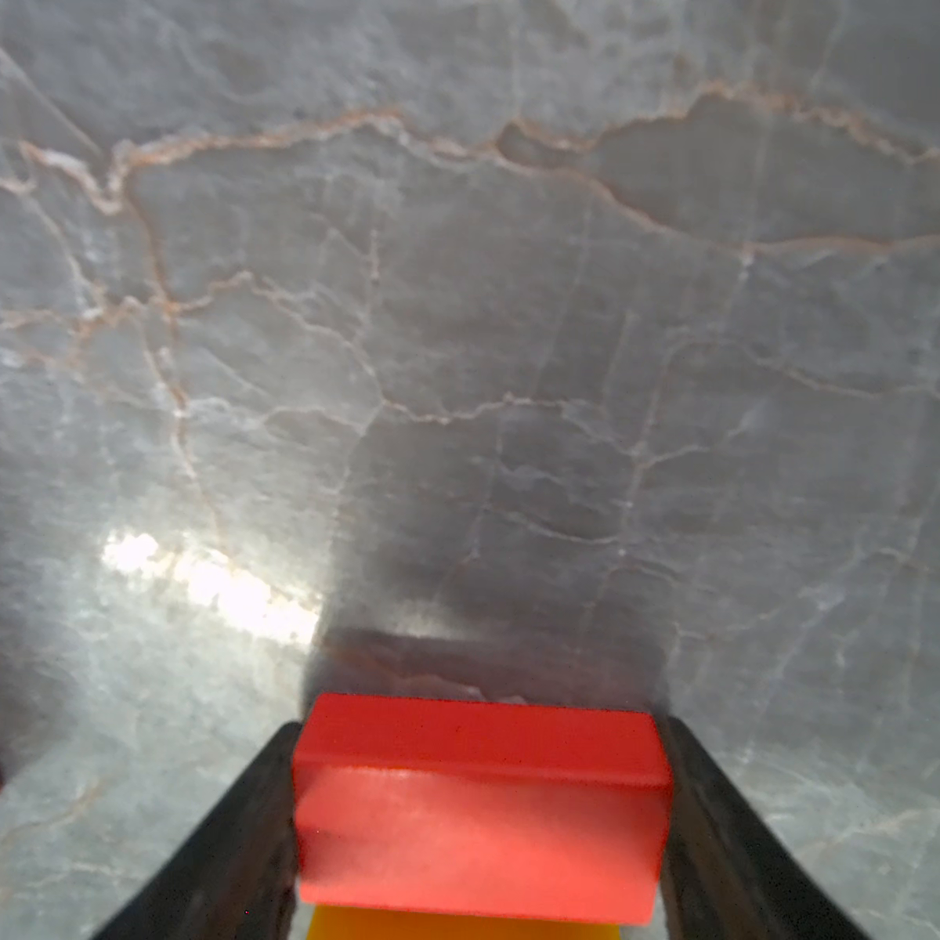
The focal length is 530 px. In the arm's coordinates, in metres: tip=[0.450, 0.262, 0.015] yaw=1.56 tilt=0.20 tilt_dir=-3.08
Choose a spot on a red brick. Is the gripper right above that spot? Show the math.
Red brick: pixel (482, 832)
Where the gripper would land: (471, 762)
Offset right in the image: about 0.002 m
Offset up in the image: about 0.001 m
Image right, in the arm's axes = (cos(yaw), sin(yaw)) = (cos(1.56), sin(1.56)) = (0.011, 1.000)
Image up, in the arm's axes = (-sin(yaw), cos(yaw)) = (-1.000, 0.011)
Move = offset right * image right + offset up * image up = 0.002 * (0.011, 1.000) + 0.001 * (-1.000, 0.011) = (-0.001, 0.002) m
Target = tip + move = (0.450, 0.262) + (-0.001, 0.002) = (0.449, 0.264) m
Length of the move = sqrt((-0.001)^2 + 0.002^2) = 0.002 m
Lined up (within 0.02 m)? 0.002 < 0.02, so yes
